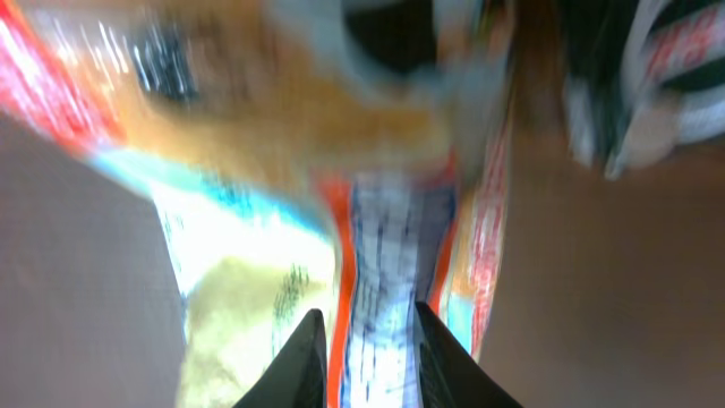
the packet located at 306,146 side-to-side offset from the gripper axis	0.018 m left
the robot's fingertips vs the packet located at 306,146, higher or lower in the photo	lower
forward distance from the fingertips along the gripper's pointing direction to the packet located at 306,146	0.047 m
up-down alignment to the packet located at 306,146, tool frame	0.037 m up
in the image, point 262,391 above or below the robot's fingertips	below
